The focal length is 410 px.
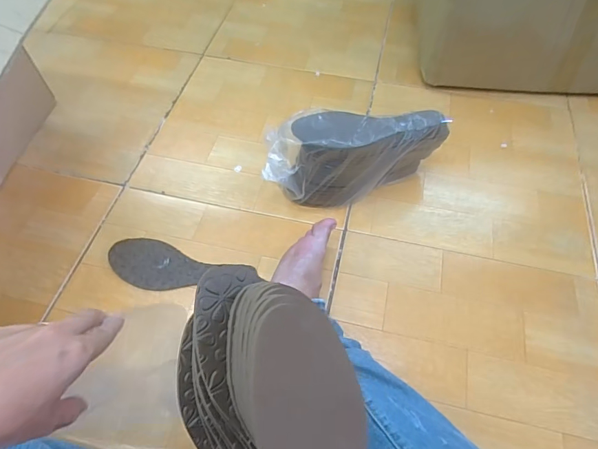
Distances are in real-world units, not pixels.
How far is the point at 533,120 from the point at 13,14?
2.959 ft

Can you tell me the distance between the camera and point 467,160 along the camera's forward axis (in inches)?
31.10

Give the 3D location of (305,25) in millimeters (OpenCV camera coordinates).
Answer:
(17, -497, 1035)

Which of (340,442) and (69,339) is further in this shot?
(69,339)

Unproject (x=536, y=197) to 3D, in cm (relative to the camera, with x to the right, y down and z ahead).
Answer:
(42.0, -4.7, 73.7)

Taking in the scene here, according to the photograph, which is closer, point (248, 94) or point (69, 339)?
point (69, 339)

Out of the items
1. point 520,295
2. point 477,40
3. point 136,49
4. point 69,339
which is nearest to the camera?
point 69,339

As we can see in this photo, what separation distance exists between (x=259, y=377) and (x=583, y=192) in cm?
76.2

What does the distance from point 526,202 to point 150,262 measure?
2.129 ft

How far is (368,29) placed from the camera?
1.05 meters

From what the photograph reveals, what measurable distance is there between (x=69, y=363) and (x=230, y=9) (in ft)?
3.35

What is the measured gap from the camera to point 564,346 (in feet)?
1.92

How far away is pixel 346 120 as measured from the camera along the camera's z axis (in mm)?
659

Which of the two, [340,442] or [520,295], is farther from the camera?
[520,295]

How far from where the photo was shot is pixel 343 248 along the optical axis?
67.9 centimetres

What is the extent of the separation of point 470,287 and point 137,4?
1.05 meters

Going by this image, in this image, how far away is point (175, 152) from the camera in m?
0.79

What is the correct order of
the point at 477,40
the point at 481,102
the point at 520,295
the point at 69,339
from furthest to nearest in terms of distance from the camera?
the point at 481,102, the point at 477,40, the point at 520,295, the point at 69,339

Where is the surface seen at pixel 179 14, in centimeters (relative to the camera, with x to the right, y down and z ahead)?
(-30.7, -54.2, 106.6)

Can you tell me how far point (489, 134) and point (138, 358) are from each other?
758mm

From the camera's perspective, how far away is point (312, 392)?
258 millimetres

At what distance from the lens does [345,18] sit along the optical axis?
1.06 m

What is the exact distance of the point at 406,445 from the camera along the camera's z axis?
422 millimetres
